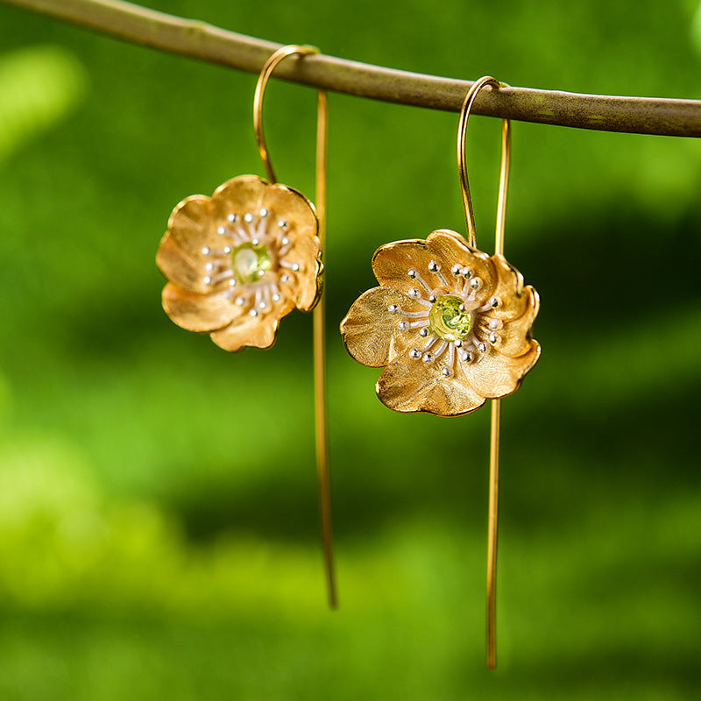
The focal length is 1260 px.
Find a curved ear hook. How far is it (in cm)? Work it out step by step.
Location: (463, 165)
Endpoints: (480, 79), (496, 252)
Span in the image = sqrt((496 - 480)^2 + (252 - 79)^2) = 174 px
Actual span ≈ 1.4 cm
Distance from the camera = focal length * actual span / span in the image = 1260 * 1.4 / 174 = 10.1 cm
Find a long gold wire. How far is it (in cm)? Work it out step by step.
Location: (497, 404)
Endpoints: (484, 80), (492, 667)
Span in the image = sqrt((492 - 484)^2 + (667 - 80)^2) = 587 px
Actual span ≈ 5.0 cm
Distance from the camera = focal length * actual span / span in the image = 1260 * 5.0 / 587 = 10.7 cm
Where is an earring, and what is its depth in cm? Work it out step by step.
Location: (450, 326)
Endpoints: (472, 85), (490, 668)
Span in the image = sqrt((490 - 472)^2 + (668 - 85)^2) = 583 px
Actual span ≈ 4.7 cm
Distance from the camera = focal length * actual span / span in the image = 1260 * 4.7 / 583 = 10.2 cm
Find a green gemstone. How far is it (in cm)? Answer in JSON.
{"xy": [449, 318], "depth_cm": 10.3}
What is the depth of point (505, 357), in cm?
9.9
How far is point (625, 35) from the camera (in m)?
0.143
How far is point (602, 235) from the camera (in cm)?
14.4
